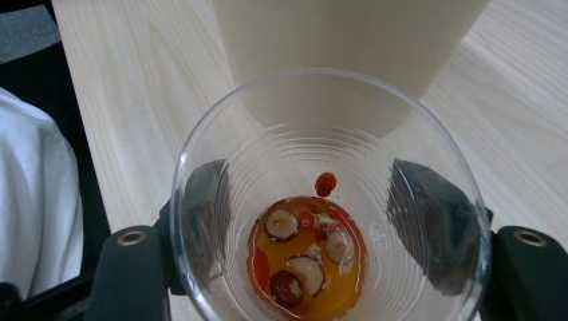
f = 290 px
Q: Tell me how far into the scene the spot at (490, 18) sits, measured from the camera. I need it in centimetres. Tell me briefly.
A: From the lens, the spot at (490, 18) is about 24.5 cm away.
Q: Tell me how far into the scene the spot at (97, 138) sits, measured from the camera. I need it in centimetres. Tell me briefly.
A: From the lens, the spot at (97, 138) is about 18.6 cm away.
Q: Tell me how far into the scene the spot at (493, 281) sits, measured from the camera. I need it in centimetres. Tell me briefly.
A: From the lens, the spot at (493, 281) is about 6.3 cm away.
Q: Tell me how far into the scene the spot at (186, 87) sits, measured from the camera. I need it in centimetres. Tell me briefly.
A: From the lens, the spot at (186, 87) is about 20.7 cm away.
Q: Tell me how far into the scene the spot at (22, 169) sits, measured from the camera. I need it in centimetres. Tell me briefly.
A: From the lens, the spot at (22, 169) is about 19.4 cm away.
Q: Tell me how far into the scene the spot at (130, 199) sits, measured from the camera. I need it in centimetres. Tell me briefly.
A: From the lens, the spot at (130, 199) is about 16.5 cm away.
